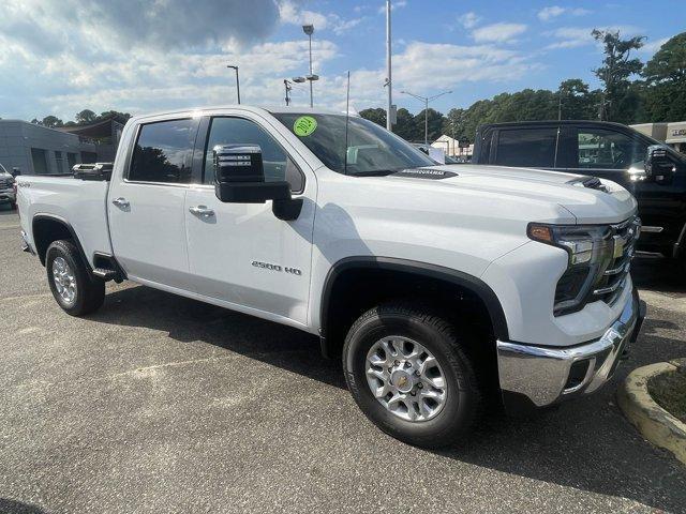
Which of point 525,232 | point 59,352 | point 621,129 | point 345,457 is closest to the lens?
point 525,232

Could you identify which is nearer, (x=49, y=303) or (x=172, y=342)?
(x=172, y=342)

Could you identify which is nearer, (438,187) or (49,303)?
(438,187)

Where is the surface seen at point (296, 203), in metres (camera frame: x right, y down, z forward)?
(-0.28, -0.32, 2.96)

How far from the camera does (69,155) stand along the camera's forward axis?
39656mm

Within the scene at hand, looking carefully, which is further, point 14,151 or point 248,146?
point 14,151

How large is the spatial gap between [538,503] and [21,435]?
293 centimetres

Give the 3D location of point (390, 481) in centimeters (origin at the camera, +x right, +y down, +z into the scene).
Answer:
(24, 114, 253)

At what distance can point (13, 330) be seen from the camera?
15.8 feet

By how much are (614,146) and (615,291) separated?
13.4 ft

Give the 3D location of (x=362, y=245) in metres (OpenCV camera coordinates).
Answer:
(0.11, -0.06, 2.69)

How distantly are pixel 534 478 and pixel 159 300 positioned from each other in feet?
14.6

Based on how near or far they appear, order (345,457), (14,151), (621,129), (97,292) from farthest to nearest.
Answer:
(14,151) > (621,129) > (97,292) > (345,457)

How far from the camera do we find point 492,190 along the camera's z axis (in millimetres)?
2504

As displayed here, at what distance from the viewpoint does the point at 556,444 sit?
281 cm

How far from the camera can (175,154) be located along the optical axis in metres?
3.84

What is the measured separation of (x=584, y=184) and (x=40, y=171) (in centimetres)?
3763

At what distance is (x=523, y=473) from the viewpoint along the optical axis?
101 inches

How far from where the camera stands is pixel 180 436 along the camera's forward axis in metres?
2.96

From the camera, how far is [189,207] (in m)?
3.59

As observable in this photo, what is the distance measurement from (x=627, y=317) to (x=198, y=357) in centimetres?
309

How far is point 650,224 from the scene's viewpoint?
18.9 feet

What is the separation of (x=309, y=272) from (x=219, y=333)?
196 centimetres
